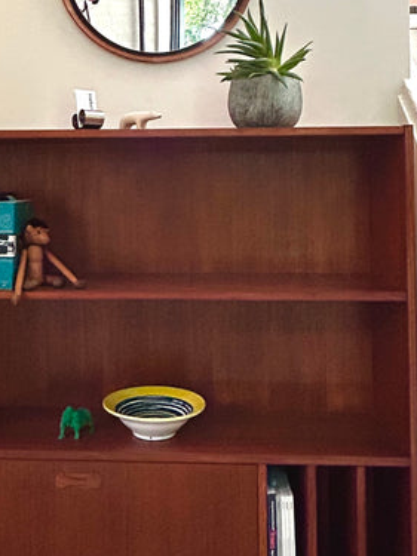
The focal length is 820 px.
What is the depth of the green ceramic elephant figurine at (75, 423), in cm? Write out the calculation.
Opposite edges: (59, 424), (93, 424)
Physical size ≈ 7.6 cm
Size in pixels = 93 - 59 = 34 px
Depth = focal length * physical size / size in pixels = 820 * 7.6 / 34 = 183.3 cm
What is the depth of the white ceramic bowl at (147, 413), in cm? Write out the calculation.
Opposite edges: (102, 405), (205, 405)
Physical size ≈ 23.2 cm
Size in pixels = 205 - 102 = 103 px
Depth = focal length * physical size / size in pixels = 820 * 23.2 / 103 = 184.7 cm
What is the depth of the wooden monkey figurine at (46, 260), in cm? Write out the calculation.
Opposite edges: (36, 218), (13, 303)
Physical size ≈ 19.2 cm
Size in pixels = sqrt((36 - 13)^2 + (303 - 218)^2) = 88 px
Depth = focal length * physical size / size in pixels = 820 * 19.2 / 88 = 178.9 cm
